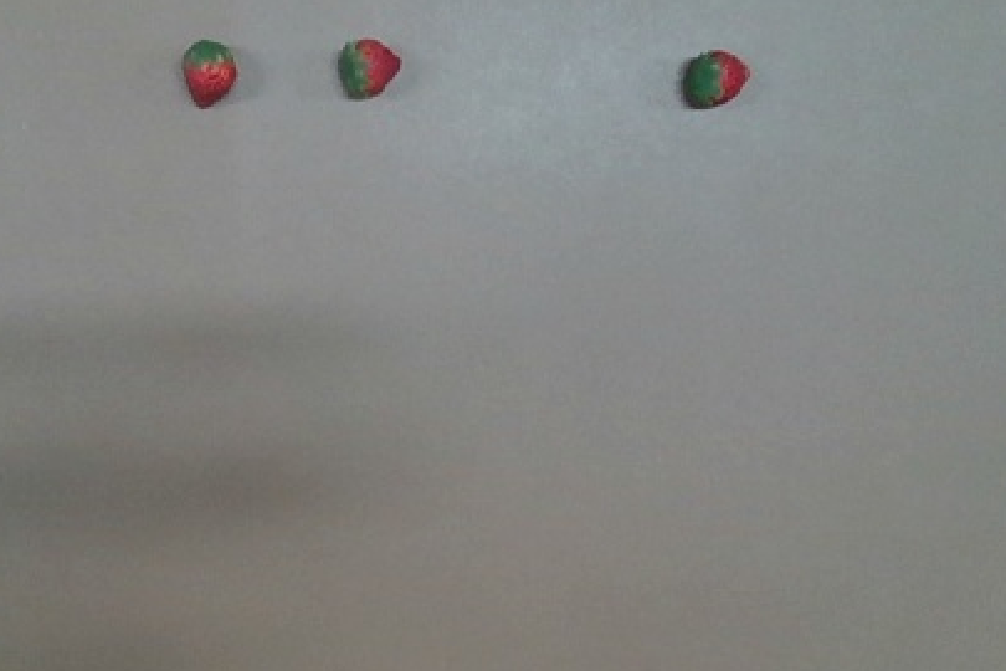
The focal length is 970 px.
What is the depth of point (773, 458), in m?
0.618
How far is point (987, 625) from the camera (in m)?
0.636
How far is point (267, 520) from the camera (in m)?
0.635
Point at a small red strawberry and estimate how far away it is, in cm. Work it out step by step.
Location: (209, 63)
Endpoints: (195, 43), (223, 98)
Apparent size = sqrt((223 - 195)^2 + (98 - 43)^2) = 62 px
Physical size ≈ 3.5 cm
Distance from the camera = focal length * physical size / apparent size = 970 * 3.5 / 62 = 54.8 cm
